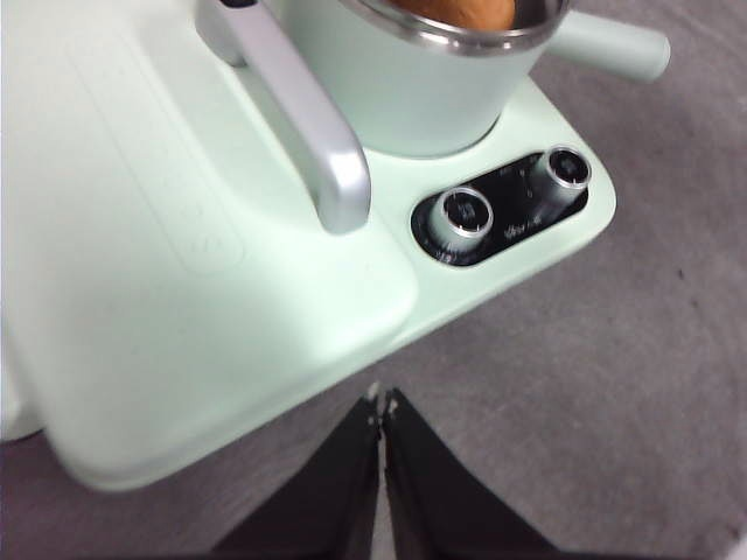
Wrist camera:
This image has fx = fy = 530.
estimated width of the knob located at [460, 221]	1.5 inches.
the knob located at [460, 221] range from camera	11.5 inches.
